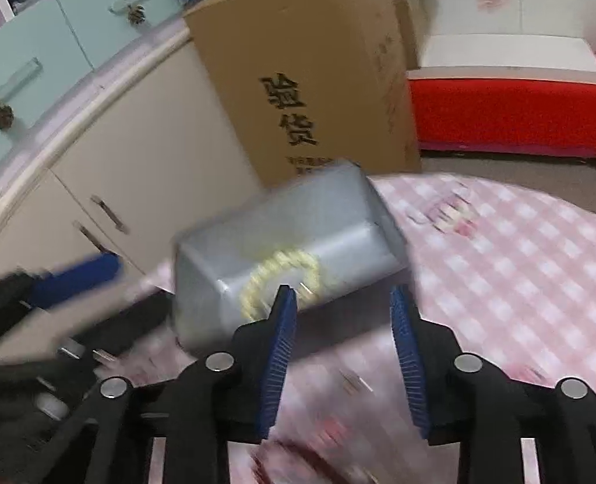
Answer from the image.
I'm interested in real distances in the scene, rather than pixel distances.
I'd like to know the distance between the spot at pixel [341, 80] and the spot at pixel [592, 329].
28.9 in.
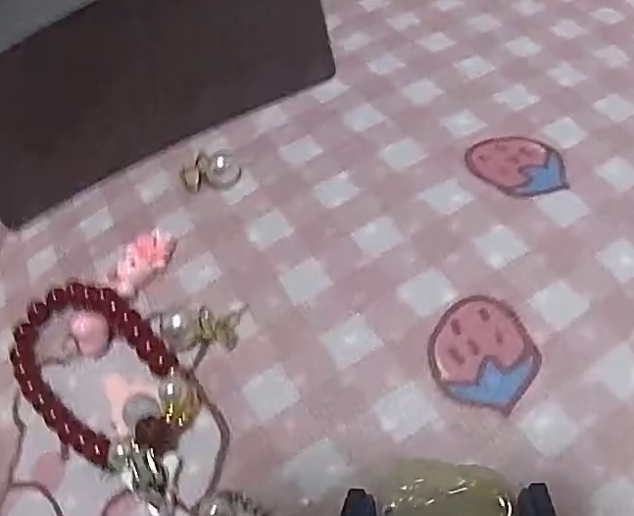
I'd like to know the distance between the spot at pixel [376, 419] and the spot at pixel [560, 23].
7.3 in.
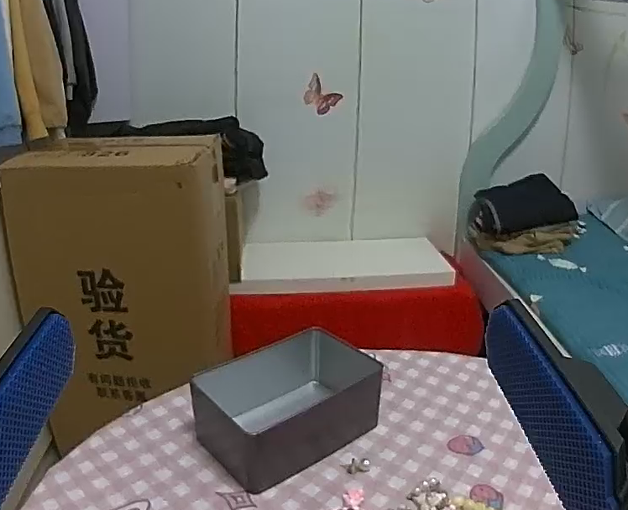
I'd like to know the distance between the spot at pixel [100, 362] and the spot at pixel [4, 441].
44.8 in.
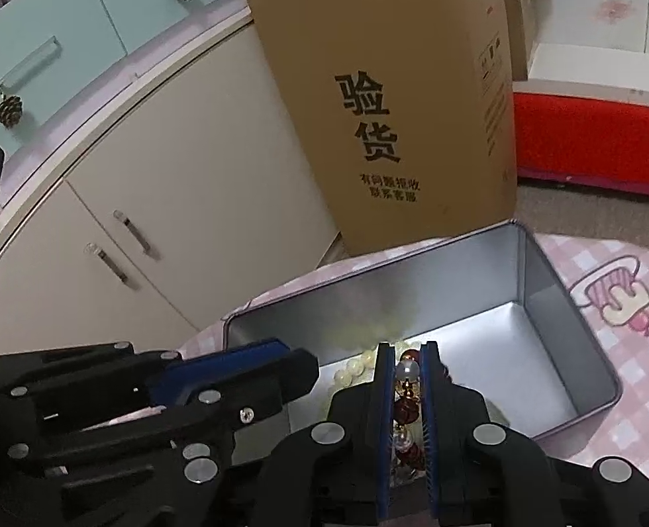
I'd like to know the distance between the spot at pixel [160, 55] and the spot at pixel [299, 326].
31.2 in.
